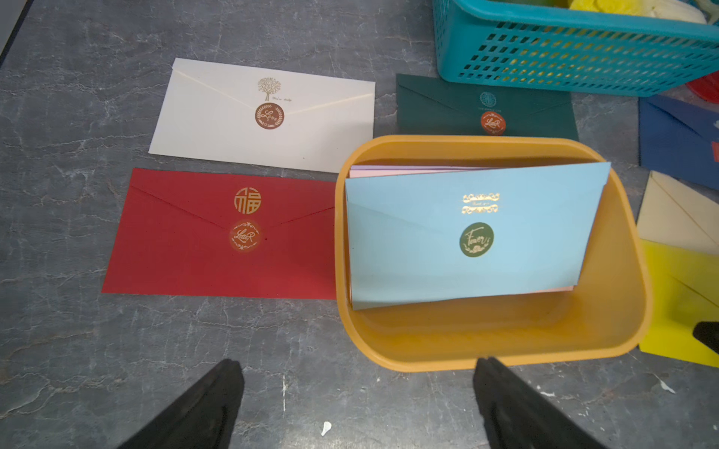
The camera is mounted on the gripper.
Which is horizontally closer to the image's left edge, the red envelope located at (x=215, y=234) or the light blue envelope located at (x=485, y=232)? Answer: the red envelope
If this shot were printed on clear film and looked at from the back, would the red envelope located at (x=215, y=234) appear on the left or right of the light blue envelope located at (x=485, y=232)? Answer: right
